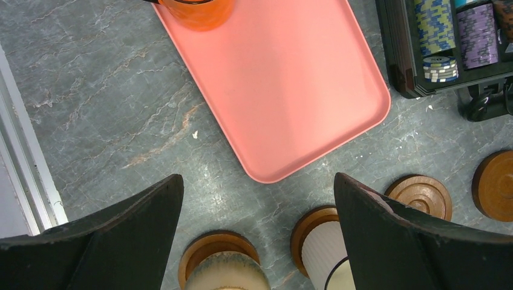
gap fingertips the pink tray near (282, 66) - 230 millimetres
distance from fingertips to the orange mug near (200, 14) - 205 millimetres
